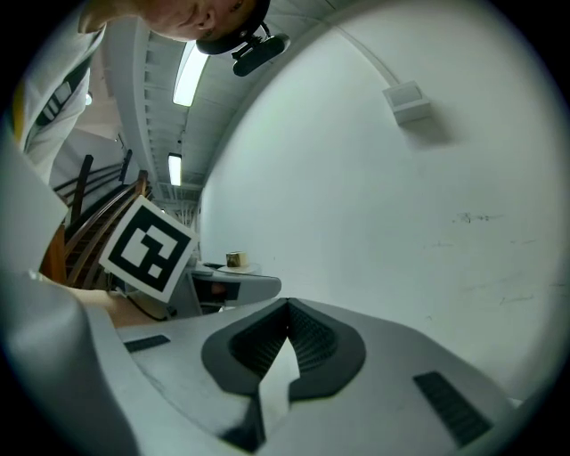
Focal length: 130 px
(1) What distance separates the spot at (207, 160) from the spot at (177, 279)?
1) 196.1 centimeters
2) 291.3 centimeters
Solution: 2
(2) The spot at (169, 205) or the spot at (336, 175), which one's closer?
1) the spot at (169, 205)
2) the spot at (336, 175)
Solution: 2
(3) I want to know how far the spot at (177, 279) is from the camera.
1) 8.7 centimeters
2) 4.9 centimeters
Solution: 1
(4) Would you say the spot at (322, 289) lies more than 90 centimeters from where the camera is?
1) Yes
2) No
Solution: 2
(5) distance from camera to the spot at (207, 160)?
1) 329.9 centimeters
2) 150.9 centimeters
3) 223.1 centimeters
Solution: 3
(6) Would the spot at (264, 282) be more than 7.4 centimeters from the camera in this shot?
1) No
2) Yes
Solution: 2
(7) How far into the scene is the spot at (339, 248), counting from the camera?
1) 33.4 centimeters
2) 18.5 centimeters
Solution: 1
